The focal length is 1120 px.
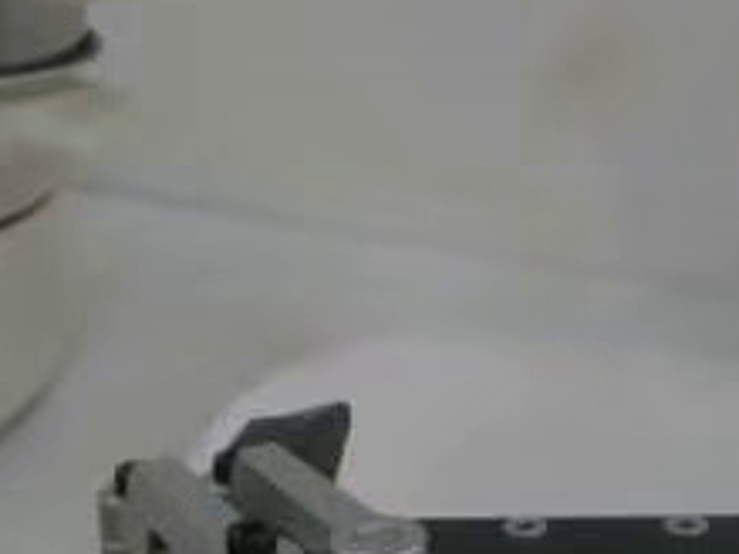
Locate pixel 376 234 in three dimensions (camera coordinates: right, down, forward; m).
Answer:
(0.007, -0.030, 0.763)

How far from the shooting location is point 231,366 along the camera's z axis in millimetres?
557

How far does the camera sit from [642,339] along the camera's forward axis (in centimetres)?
64.5

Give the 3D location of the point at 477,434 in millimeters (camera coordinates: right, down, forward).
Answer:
(49, 68, 498)

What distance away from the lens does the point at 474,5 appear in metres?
0.707

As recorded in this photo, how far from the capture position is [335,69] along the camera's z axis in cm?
73.4

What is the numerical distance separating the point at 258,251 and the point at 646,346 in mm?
245

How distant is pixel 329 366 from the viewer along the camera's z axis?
50.2 centimetres

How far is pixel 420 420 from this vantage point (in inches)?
19.51

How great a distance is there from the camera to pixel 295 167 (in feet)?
2.488

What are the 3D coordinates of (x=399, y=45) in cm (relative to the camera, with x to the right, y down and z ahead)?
(2.1, -15.2, 72.3)

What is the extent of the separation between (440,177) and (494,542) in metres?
0.588

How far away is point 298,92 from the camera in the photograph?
0.742m

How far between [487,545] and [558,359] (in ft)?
1.293

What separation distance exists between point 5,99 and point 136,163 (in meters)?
0.378

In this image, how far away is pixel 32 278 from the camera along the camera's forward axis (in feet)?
1.508

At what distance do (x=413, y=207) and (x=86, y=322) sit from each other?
25.0 cm

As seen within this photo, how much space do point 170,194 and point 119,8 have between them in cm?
12.7
